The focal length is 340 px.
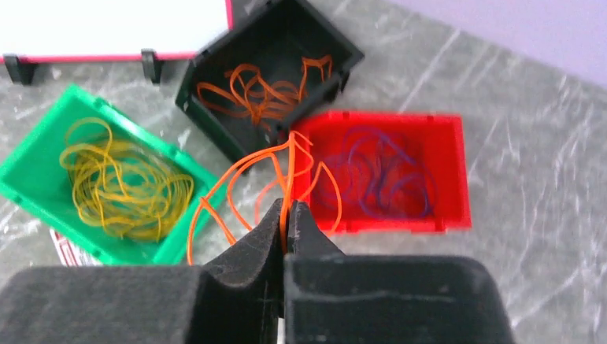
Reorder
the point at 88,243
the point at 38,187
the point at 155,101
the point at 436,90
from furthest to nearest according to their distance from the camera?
the point at 436,90, the point at 155,101, the point at 38,187, the point at 88,243

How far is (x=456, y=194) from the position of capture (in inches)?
13.73

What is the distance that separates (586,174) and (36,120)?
0.692 metres

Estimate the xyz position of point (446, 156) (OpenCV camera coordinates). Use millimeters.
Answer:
(153, -17, 361)

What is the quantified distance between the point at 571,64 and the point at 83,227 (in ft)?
2.032

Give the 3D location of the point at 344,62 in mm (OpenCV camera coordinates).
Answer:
(46, -123, 381)

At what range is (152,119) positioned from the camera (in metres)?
0.413

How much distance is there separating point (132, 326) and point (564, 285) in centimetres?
52.1

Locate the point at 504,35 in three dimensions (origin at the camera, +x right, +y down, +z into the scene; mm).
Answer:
(271, -185, 451)

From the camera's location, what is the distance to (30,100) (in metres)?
0.406

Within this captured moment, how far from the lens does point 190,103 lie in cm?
38.0

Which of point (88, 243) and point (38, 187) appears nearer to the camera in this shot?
point (88, 243)

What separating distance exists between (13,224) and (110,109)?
187 mm

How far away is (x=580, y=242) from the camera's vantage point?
424mm

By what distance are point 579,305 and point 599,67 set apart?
30.5cm

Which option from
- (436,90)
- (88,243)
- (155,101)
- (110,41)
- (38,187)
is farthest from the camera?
(436,90)

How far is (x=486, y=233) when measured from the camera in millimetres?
417

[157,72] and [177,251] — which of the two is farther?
[157,72]

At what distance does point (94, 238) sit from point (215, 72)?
21.0cm

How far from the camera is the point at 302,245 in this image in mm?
91

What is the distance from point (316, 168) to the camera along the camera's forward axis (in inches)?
16.14

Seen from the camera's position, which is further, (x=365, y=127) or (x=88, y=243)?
(x=365, y=127)

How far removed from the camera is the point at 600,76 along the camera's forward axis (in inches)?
17.85
